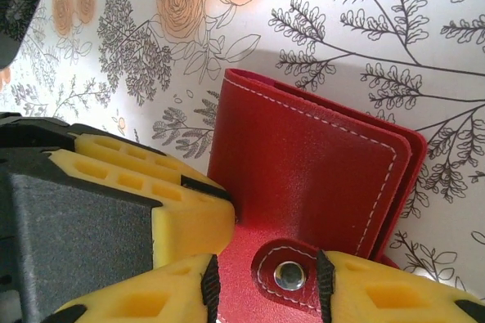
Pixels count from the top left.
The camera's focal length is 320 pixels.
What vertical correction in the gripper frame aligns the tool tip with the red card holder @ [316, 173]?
up 2.3 centimetres

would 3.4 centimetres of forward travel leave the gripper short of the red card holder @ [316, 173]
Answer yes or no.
no

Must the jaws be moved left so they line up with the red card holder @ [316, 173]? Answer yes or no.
no

